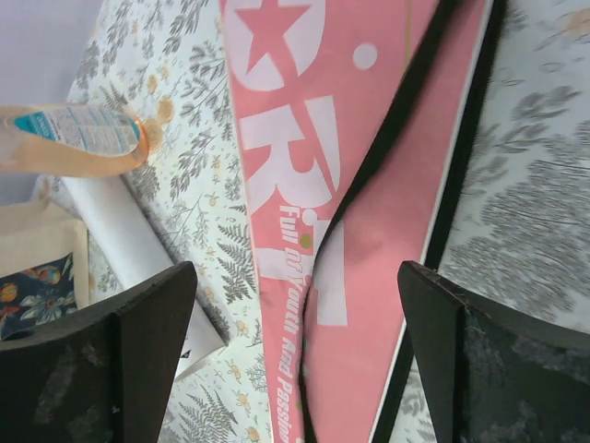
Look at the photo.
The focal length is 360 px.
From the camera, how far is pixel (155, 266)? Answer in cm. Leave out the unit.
41.2
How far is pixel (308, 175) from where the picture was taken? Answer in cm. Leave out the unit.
27.6
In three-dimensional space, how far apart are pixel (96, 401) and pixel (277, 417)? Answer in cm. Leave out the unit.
29.9
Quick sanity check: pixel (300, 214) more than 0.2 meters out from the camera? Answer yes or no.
yes
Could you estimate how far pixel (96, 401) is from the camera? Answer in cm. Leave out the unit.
7.9
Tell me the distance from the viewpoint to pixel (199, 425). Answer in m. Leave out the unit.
0.487
